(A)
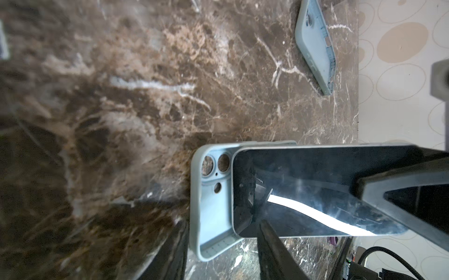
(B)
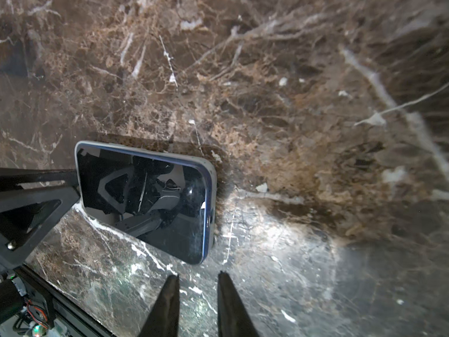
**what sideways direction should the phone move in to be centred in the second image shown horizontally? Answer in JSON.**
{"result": "right"}

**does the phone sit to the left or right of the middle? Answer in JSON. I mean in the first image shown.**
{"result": "right"}

